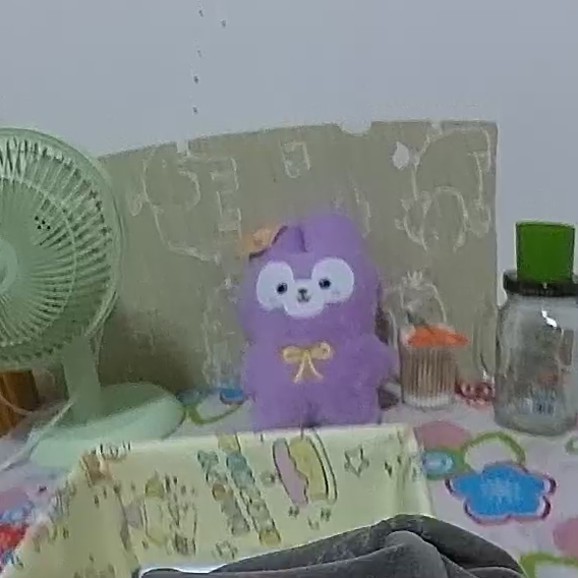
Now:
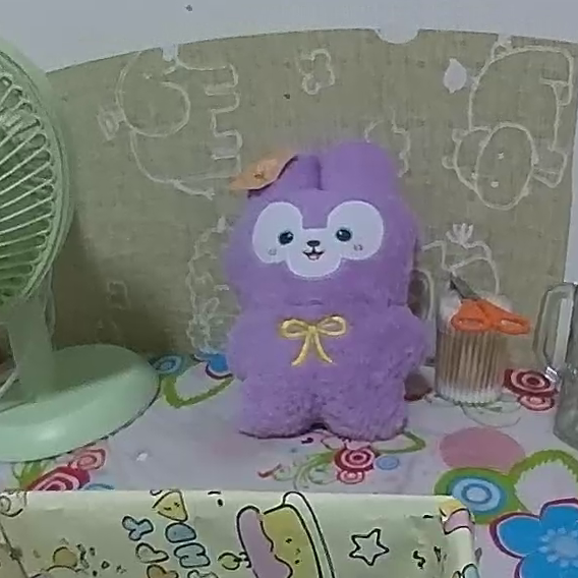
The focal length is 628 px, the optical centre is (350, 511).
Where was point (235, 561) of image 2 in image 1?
[271, 478]
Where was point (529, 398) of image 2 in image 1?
[475, 400]
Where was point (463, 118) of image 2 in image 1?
[409, 189]
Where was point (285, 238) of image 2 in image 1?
[281, 289]
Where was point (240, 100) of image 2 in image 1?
[239, 184]
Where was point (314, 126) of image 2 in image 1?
[297, 202]
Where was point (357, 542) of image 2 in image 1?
[348, 458]
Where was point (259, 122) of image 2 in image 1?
[254, 201]
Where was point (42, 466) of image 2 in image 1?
hidden
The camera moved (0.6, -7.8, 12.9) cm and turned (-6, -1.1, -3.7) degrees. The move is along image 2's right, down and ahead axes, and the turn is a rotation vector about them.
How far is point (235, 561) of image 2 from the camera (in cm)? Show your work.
Same point in image 1: (271, 478)
Lens distortion: small
Without the rotation = (271, 478) rotated by (6, 1.1, 3.7) degrees = (287, 407)
Disparity in y = 407 − 561 = -154 px
Pixels from centre = 407 − 511 = -104 px
Depth = (focal length × move down − pixels from centre × move ahead) / disparity = (628 × (-7.8) − (-104) × 12.9) / (-154) = (-4898.4 − (-1341.6)) / (-154) = -3556.8 / (-154) = 23.1 cm
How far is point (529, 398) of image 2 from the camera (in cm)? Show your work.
Same point in image 1: (475, 400)
Lens distortion: too large to triangulate
Estimated depth ≈ 47.6 cm
